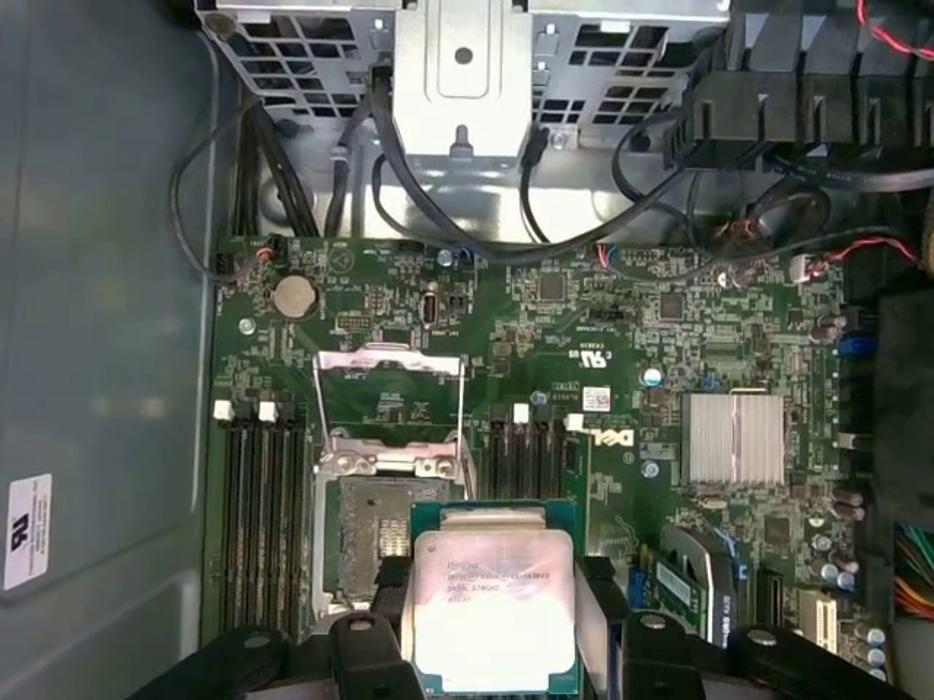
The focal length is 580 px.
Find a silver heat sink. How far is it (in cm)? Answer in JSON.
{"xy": [734, 436], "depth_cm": 26.5}
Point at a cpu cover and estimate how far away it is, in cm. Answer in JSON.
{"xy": [388, 390], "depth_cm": 27.6}
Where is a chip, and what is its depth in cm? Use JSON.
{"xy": [488, 592], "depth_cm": 15.4}
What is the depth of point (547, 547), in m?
0.156
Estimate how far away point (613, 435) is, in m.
0.275
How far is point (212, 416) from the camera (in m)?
0.276
